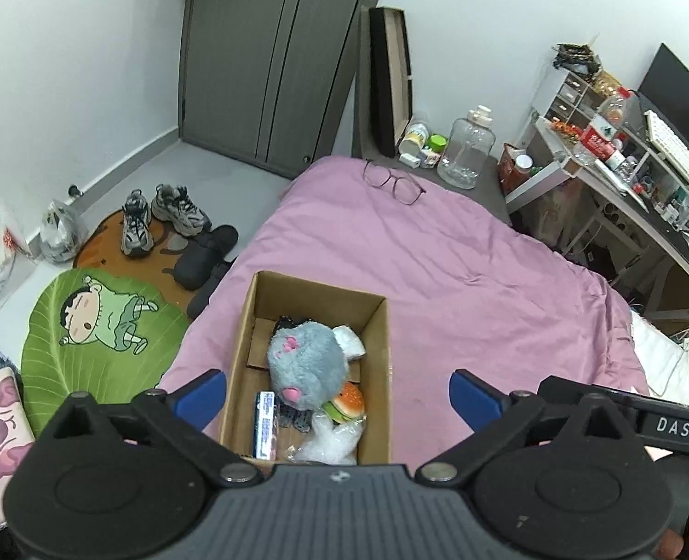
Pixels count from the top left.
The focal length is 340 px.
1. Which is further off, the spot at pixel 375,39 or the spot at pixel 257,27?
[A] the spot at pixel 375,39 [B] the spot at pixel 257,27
B
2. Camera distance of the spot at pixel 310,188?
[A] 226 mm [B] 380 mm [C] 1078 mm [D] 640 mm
D
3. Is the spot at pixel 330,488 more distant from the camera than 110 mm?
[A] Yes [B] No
B
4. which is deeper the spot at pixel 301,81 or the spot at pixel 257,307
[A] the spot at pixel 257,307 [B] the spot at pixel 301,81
B
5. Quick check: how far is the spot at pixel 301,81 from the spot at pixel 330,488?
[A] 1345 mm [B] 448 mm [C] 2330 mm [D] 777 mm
A
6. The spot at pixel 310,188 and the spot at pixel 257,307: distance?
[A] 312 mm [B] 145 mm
A
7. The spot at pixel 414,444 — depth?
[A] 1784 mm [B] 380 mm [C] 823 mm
B
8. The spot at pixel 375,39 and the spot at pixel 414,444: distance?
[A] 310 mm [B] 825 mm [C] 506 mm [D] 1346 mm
B
